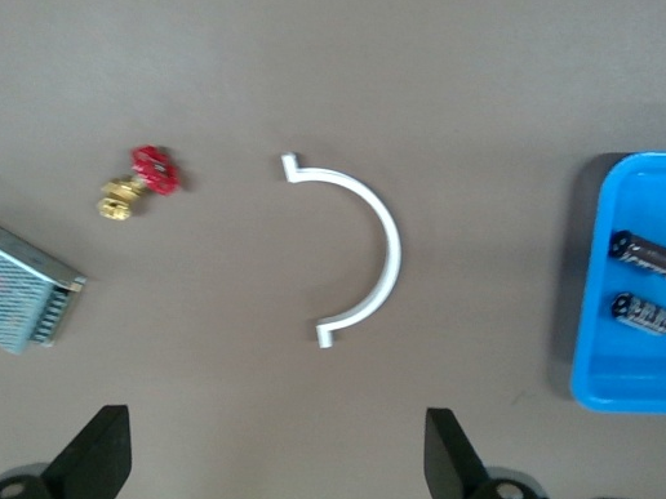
The spot at column 328, row 221 — depth? Answer in millimeters. Roughly is fine.
=> 499 mm
Depth estimate for the spot at column 453, row 4, please. Answer in millimeters. Roughly is fine.
=> 445 mm
How far is the spot at column 114, row 146 from where the picture was taken? Answer in millimeters. Roughly is fine.
=> 478 mm
How far does the spot at column 644, row 115 lie from the point of view of this shot? Answer in millimeters. Roughly is fine.
=> 473 mm
Length of the straight line joining the spot at column 565, row 221 and the spot at column 544, row 204? Answer in millimeters. Roughly is fine.
=> 29 mm
Find the distance between the spot at column 114, row 146 and the spot at column 328, row 221. Answer in millimeters. Roughly is fine.
=> 223 mm
Can you estimate how far the spot at column 62, row 232 is from the spot at column 644, row 115? Answer in millimeters. Roughly is fine.
=> 579 mm
